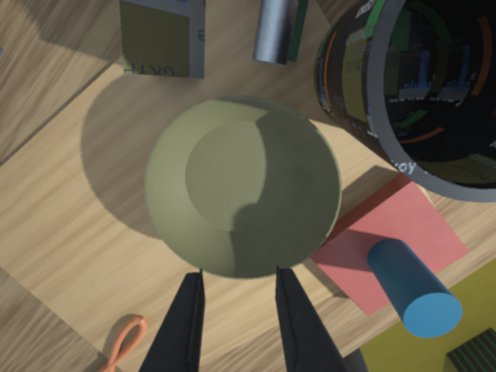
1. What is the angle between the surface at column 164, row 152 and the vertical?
25 deg
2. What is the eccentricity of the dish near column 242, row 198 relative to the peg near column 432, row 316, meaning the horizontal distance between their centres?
12.1 cm
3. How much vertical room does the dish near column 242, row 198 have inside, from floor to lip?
3.2 cm
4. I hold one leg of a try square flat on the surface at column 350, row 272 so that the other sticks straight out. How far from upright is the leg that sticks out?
0 deg
